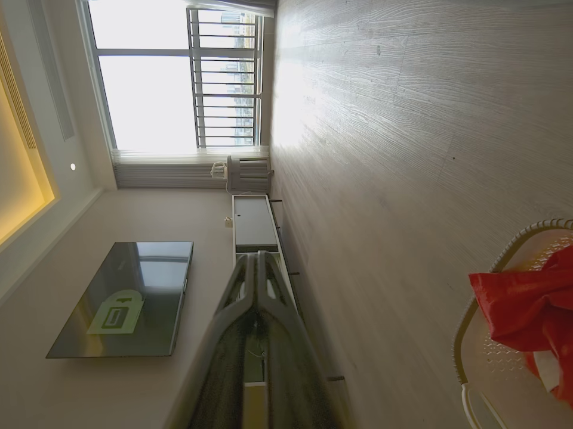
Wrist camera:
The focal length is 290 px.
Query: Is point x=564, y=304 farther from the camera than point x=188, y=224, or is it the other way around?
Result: Point x=188, y=224
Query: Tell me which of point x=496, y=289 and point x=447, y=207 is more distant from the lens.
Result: Point x=447, y=207
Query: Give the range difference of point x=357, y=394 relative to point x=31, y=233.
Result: About -136.3 cm
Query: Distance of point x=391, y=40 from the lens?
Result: About 91.2 cm
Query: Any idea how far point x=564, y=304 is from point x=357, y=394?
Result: About 113.4 cm
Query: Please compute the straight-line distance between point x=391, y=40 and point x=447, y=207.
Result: About 54.6 cm
